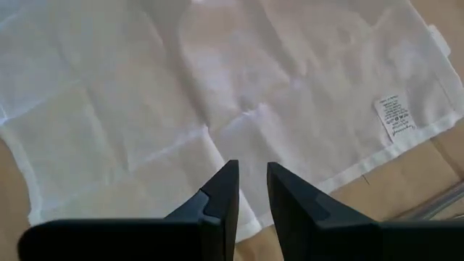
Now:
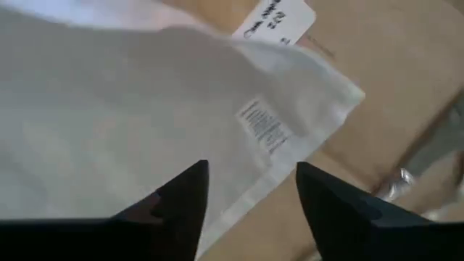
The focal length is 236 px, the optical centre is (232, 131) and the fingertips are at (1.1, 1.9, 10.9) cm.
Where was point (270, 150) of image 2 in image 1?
[393, 132]
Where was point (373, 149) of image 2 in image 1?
out of view
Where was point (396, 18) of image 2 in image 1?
out of view
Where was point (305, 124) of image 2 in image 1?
[425, 119]
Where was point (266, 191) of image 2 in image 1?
[384, 160]
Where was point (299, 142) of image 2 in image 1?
[417, 131]
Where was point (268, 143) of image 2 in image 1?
[393, 127]
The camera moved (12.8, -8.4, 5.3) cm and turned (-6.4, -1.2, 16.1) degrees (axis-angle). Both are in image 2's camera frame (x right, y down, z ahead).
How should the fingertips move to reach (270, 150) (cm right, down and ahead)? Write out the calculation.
In image 1: (393, 132)
Lens distortion: small
With the camera's turn undone = (393, 132) rotated by (6.4, 1.2, -16.1) degrees = (393, 59)
Disparity in x = 393 - 270 = 123 px
Pixels from centre = 393 - 232 = 161 px
Depth = (focal length · move right - pixels from centre · move ahead) / disparity = (236 · 12.8 - 161 · 5.3) / 123 = (3020.8 - 853.3) / 123 = 2167.5 / 123 = 17.6 cm
Right of the camera = (x - centre x) · depth / focal length = (270 - 232) · 17.6 / 236 = 2.8 cm
Down from the camera = (y - centre y) · depth / focal length = (150 - 131) · 17.6 / 236 = 1.4 cm
Offset = (right, down, depth) - fingertips = (2.8, 1.4, 17.6) - (1.1, 1.9, 10.9) = (1.7, -0.5, 6.7) cm
Would the fingertips close on that exact spot? no
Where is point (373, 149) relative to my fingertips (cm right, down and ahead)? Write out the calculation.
In image 1: out of view, so can't triangulate
Depth ≈ 16.3 cm
Right of the camera ≈ 9.9 cm
Down from the camera ≈ 1.3 cm
Offset = (right, down, depth) - fingertips = (9.9, 1.3, 16.3) - (1.1, 1.9, 10.9) = (8.8, -0.6, 5.4) cm
Would the fingertips close on that exact spot? no
